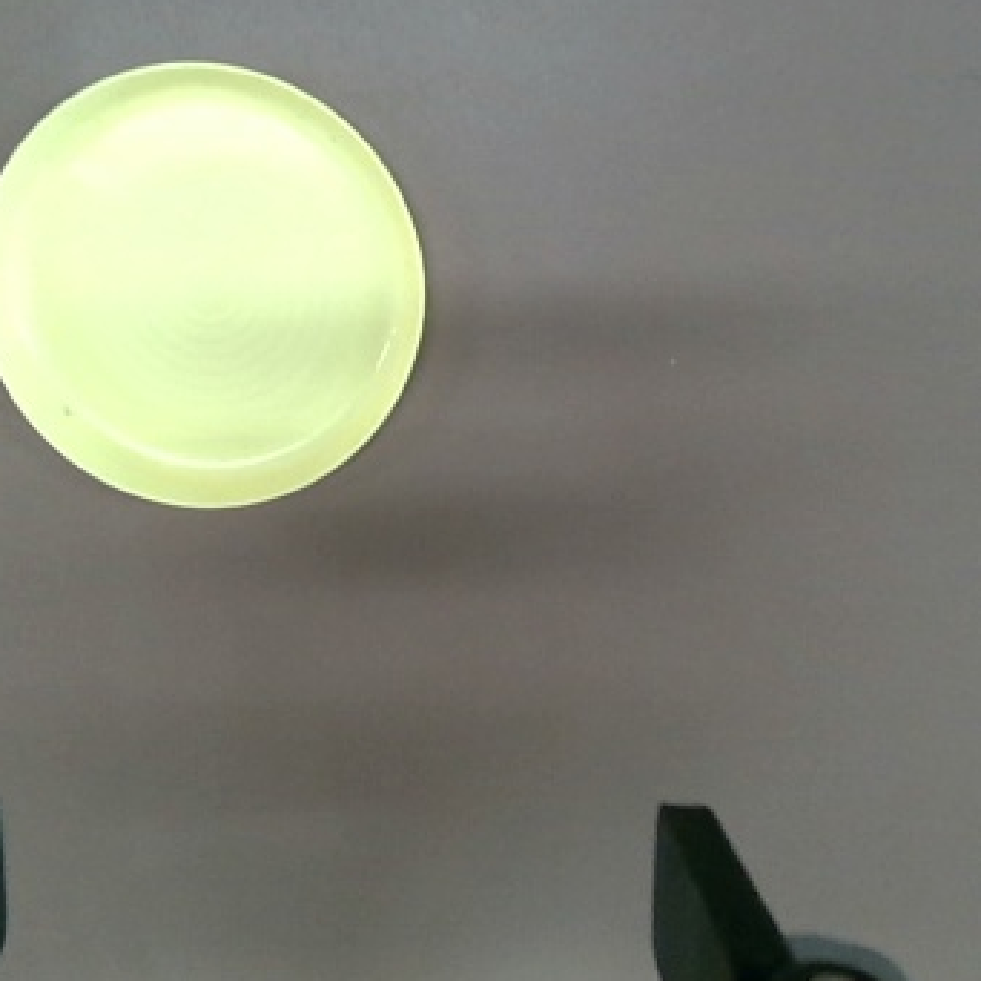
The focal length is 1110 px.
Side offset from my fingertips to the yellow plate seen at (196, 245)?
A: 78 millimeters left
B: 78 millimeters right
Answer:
A
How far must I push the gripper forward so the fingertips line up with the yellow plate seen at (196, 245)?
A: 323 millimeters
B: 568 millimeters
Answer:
A
